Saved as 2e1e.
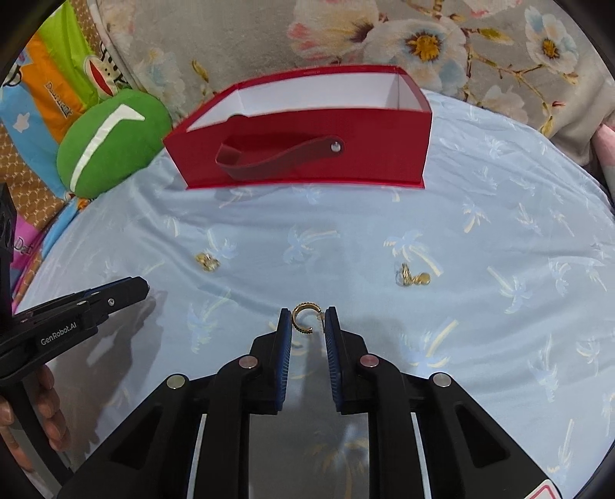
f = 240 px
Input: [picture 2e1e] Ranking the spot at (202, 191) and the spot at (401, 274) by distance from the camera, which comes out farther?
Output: the spot at (202, 191)
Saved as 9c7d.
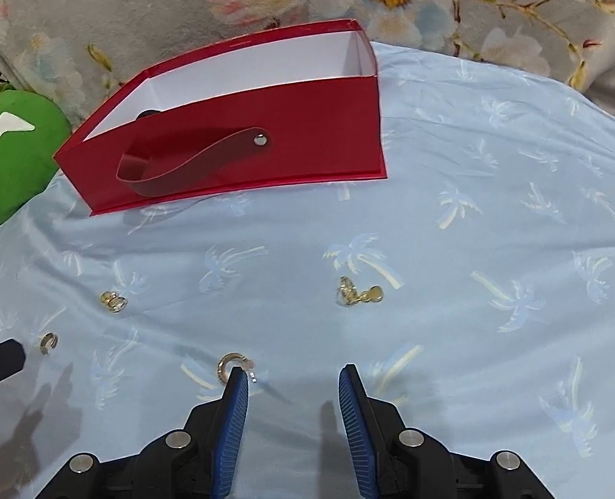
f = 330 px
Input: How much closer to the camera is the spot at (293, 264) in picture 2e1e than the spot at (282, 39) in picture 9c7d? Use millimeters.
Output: 198 mm
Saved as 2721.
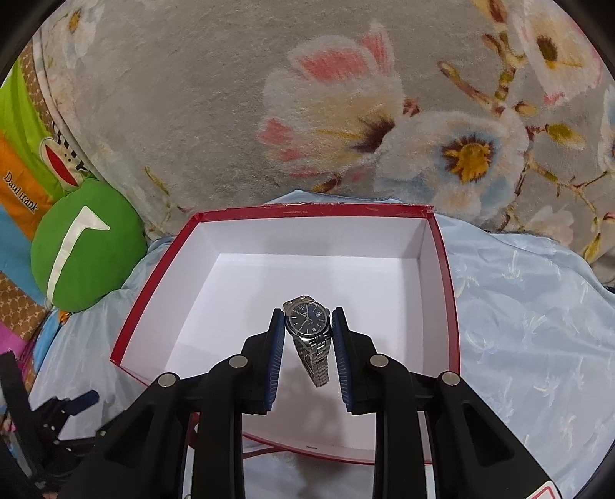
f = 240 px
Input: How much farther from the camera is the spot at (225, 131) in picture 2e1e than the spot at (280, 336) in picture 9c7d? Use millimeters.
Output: 53 mm
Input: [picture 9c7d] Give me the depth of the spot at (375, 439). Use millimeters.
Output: 74 mm
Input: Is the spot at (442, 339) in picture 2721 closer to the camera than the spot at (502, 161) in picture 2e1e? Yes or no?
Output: yes
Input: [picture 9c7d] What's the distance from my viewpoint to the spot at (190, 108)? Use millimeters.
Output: 231 mm
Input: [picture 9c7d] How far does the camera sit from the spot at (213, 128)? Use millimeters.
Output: 246 mm
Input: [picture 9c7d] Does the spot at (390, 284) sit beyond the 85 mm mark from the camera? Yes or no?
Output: yes
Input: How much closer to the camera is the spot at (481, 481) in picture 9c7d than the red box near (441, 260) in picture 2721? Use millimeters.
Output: 136 mm
